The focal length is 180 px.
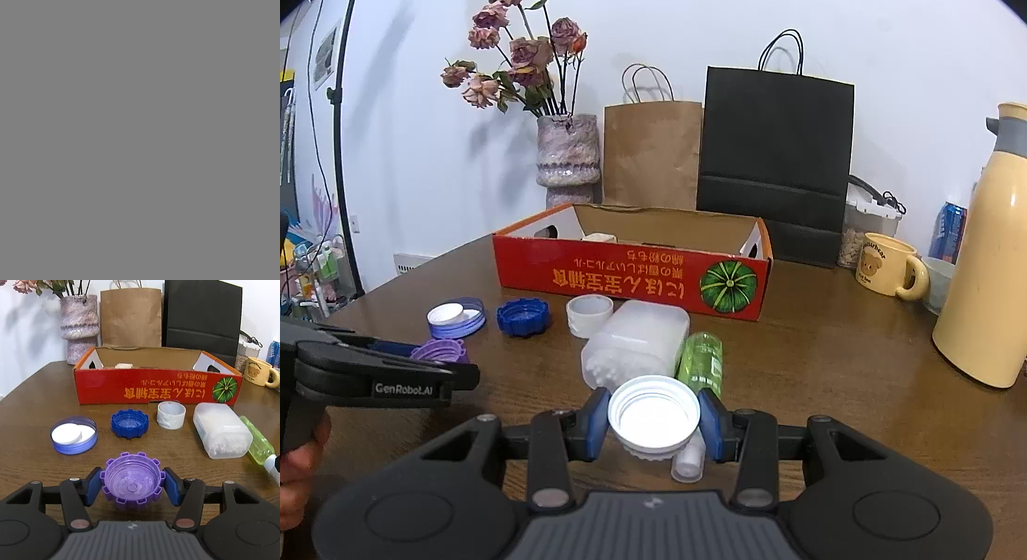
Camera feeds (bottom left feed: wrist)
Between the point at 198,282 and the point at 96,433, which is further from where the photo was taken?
the point at 198,282

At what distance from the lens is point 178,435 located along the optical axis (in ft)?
0.88

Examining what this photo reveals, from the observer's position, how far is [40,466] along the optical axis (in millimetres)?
202

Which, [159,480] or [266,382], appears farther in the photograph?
[266,382]

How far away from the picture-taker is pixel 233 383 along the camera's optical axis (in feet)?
1.09

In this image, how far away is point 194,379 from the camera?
32.3 centimetres

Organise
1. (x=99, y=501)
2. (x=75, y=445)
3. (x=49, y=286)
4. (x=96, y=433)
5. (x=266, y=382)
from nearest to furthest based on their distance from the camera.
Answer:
(x=99, y=501) → (x=75, y=445) → (x=96, y=433) → (x=49, y=286) → (x=266, y=382)

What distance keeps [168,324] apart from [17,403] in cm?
48.7

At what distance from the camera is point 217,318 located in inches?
19.19

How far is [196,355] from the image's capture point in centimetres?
52.5

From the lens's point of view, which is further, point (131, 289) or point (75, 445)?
point (131, 289)

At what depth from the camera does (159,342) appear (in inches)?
22.88

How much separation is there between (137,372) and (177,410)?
0.10 metres

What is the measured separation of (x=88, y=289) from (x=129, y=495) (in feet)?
2.31

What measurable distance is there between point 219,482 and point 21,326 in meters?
0.87

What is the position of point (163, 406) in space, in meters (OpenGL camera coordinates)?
(0.040, 0.023, -0.300)

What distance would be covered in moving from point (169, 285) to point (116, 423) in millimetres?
487

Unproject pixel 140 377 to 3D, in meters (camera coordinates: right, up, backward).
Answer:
(0.001, 0.076, -0.312)

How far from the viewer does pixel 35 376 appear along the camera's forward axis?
0.50 m

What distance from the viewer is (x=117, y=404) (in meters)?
0.34

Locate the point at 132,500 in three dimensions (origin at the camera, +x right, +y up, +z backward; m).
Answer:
(-0.005, -0.057, -0.120)

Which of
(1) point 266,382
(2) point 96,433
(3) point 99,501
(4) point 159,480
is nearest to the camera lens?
(4) point 159,480

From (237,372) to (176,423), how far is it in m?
0.20
